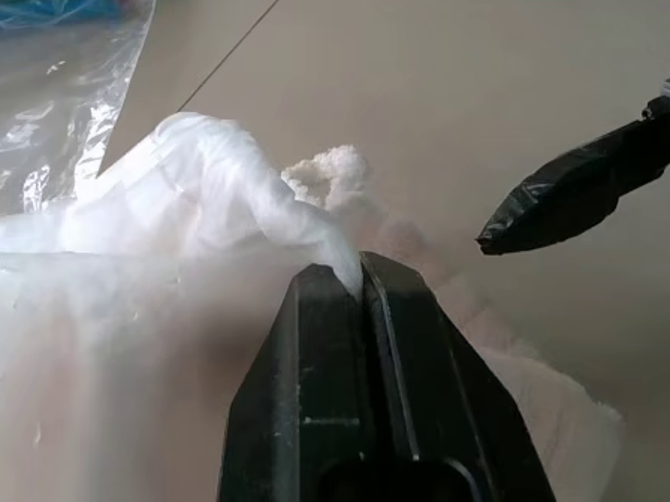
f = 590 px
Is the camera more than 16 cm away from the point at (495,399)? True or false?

false

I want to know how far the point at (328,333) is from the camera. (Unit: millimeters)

69 mm

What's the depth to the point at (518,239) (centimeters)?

20 cm

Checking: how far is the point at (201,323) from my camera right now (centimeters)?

10 cm

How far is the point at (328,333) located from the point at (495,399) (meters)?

0.02 m

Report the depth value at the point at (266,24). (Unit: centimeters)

34 cm

